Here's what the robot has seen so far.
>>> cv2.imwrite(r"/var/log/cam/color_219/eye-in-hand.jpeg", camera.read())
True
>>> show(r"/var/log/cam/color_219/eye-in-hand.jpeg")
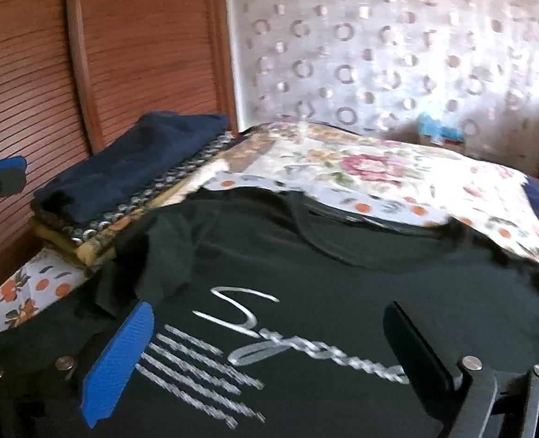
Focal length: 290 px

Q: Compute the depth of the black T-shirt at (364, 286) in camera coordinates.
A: 243 millimetres.
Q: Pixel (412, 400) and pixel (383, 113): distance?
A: 1969 millimetres.
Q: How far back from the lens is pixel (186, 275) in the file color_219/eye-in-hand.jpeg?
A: 262 millimetres.
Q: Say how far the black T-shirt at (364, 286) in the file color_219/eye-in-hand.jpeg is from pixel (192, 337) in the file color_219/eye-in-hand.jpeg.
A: 154 millimetres.
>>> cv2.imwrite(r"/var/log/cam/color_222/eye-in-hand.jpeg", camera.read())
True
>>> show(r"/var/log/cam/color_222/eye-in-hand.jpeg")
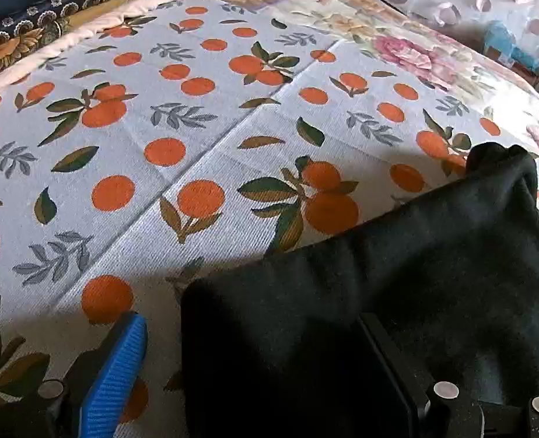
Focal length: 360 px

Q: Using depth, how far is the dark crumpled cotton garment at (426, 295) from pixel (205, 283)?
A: 75 millimetres.
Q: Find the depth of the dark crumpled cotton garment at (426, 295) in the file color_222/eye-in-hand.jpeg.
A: 116 millimetres.
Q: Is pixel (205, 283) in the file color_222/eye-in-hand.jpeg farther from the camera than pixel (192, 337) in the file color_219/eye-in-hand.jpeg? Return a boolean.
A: False
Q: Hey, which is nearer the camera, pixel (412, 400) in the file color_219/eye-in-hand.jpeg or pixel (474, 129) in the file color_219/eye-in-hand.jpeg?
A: Pixel (412, 400) in the file color_219/eye-in-hand.jpeg.
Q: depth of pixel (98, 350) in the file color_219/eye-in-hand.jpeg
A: 69 millimetres.
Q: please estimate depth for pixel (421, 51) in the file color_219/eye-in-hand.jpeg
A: 1433 millimetres.
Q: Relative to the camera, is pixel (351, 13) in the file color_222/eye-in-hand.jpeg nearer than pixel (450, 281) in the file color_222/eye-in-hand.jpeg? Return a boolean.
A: False
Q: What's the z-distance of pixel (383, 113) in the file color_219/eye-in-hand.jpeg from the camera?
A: 1786 millimetres.
